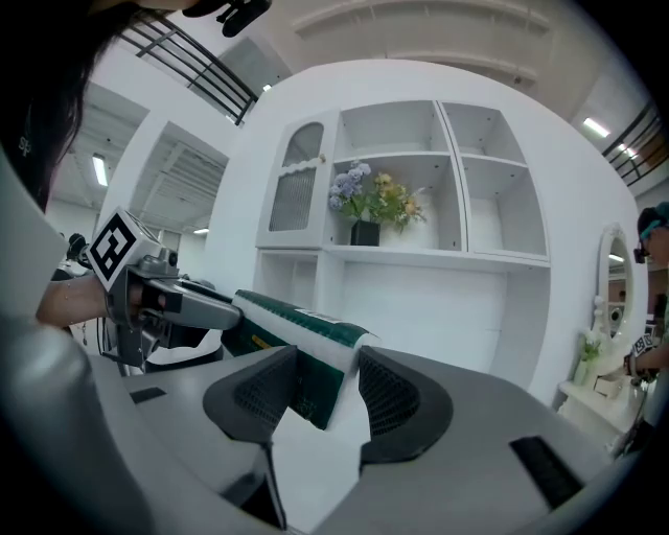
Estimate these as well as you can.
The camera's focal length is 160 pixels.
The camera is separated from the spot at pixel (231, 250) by 1046 mm.
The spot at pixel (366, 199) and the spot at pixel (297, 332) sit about 497 mm from each other.
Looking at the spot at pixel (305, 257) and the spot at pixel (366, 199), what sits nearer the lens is the spot at pixel (366, 199).
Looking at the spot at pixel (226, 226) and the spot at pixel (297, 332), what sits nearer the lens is the spot at pixel (297, 332).
